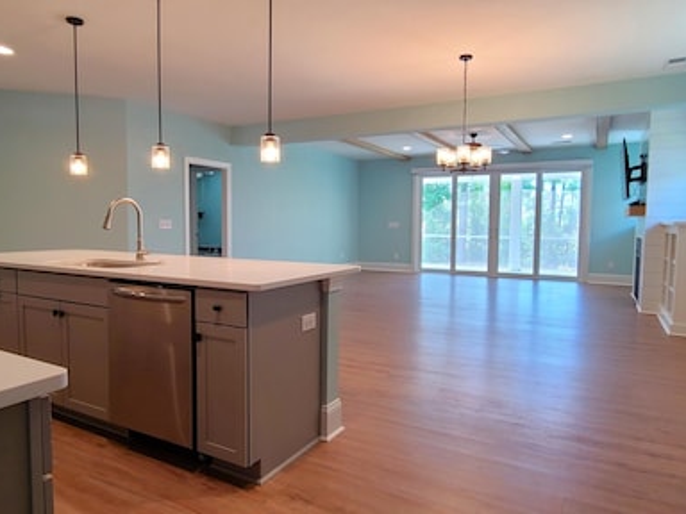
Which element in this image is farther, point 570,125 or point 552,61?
point 570,125

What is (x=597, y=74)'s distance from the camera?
450cm

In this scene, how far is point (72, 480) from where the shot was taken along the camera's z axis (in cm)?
208

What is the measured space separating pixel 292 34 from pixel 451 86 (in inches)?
77.5

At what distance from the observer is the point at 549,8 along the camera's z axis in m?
3.16

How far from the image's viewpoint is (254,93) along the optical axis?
5.25 meters

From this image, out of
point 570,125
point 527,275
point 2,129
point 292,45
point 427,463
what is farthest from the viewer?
point 527,275

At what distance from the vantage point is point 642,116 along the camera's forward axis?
631cm

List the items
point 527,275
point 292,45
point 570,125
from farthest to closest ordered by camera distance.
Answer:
point 527,275
point 570,125
point 292,45

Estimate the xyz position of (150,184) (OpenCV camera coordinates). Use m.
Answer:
(-2.32, -0.87, 5.84)

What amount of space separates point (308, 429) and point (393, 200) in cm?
858

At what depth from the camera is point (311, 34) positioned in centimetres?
359

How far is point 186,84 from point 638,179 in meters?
6.17

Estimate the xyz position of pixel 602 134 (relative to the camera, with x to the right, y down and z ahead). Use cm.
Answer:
(392, -185, 747)

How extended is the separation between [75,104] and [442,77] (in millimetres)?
3876

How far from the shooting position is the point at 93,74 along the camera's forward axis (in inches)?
180

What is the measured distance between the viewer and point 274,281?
2029 mm

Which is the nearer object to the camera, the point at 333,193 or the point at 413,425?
the point at 413,425

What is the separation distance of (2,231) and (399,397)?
186 inches

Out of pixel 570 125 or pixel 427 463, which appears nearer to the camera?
pixel 427 463

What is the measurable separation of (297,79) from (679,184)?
4545 millimetres

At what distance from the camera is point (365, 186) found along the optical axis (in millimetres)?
10921

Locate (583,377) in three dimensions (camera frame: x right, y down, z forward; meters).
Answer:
(1.72, 0.86, 3.54)
